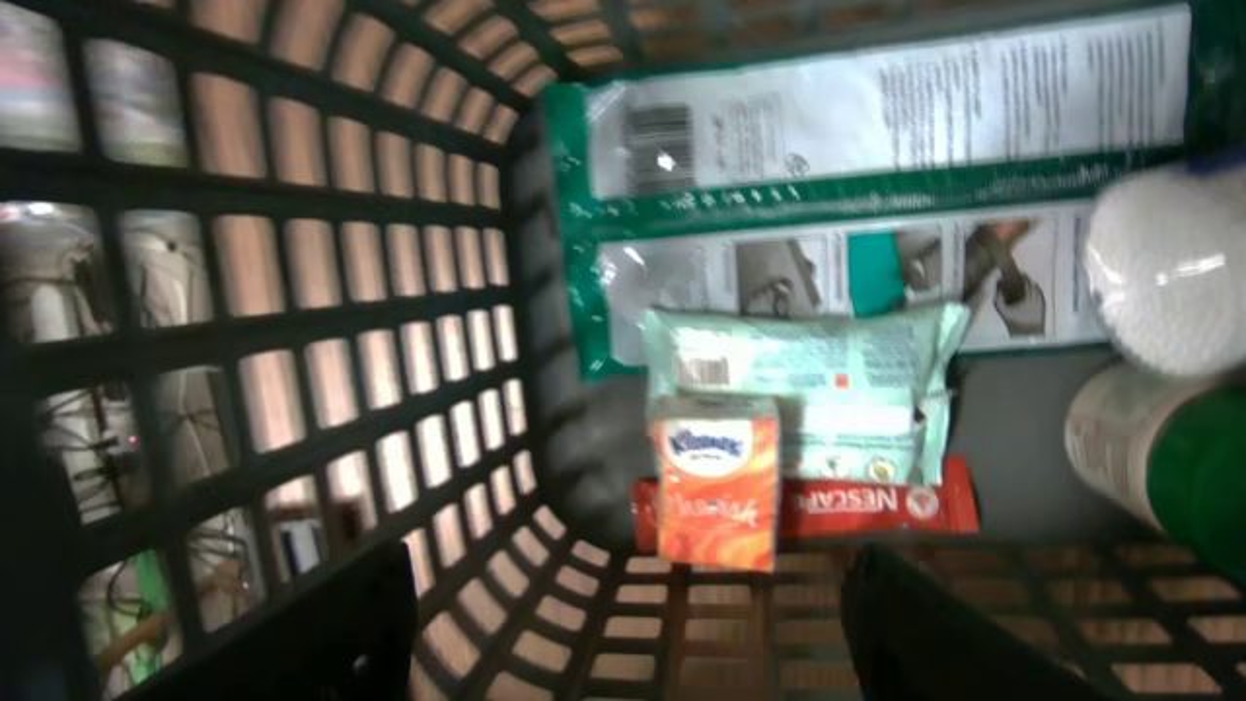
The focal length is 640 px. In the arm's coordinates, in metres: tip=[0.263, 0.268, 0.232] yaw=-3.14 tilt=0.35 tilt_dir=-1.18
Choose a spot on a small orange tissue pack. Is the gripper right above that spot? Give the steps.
Small orange tissue pack: at (715, 431)
Spot straight below the gripper: (684, 368)
Error right in the image ≈ 0.015 m
Error up in the image ≈ -0.020 m
Image right, in the arm's axes = (cos(yaw), sin(yaw)) = (cos(-3.14), sin(-3.14)) = (-1.000, -0.002)
Image up, in the arm's axes = (-sin(yaw), cos(yaw)) = (0.002, -1.000)
Move = error right × image right + error up × image up = 0.015 × (-1.000, -0.002) + (-0.020) × (0.002, -1.000) = (-0.015, 0.020) m
New position = tip + move = (0.263, 0.268) + (-0.015, 0.020) = (0.248, 0.288) m
Distance to move = √((-0.015)² + 0.020²) = 0.025 m
Lined up (within 0.02 m)? 0.025 ≥ 0.02, so no
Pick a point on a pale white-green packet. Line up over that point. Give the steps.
Pale white-green packet: at (849, 370)
Spot straight below the gripper: (684, 368)
Error right in the image ≈ 0.070 m
Error up in the image ≈ 0.004 m
Image right, in the arm's axes = (cos(yaw), sin(yaw)) = (cos(-3.14), sin(-3.14)) = (-1.000, -0.002)
Image up, in the arm's axes = (-sin(yaw), cos(yaw)) = (0.002, -1.000)
Move = error right × image right + error up × image up = 0.070 × (-1.000, -0.002) + 0.004 × (0.002, -1.000) = (-0.070, -0.004) m
New position = tip + move = (0.263, 0.268) + (-0.070, -0.004) = (0.193, 0.264) m
Distance to move = √((-0.070)² + (-0.004)²) = 0.070 m
Lined up to begin with (within 0.02 m)? 0.070 ≥ 0.02, so no
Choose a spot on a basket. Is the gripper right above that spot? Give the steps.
Basket: at (331, 382)
Spot straight below the gripper: (684, 368)
Error right in the image ≈ -0.100 m
Error up in the image ≈ 0.011 m (measured in the arm's xy plane; from this camera angle, the point appears below the landing spot)
Image right, in the arm's axes = (cos(yaw), sin(yaw)) = (cos(-3.14), sin(-3.14)) = (-1.000, -0.002)
Image up, in the arm's axes = (-sin(yaw), cos(yaw)) = (0.002, -1.000)
Move = error right × image right + error up × image up = -0.100 × (-1.000, -0.002) + 0.011 × (0.002, -1.000) = (0.100, -0.011) m
New position = tip + move = (0.263, 0.268) + (0.100, -0.011) = (0.363, 0.257) m
Distance to move = √(0.100² + (-0.011)²) = 0.101 m
Lined up (within 0.02 m)? 0.101 ≥ 0.02, so no
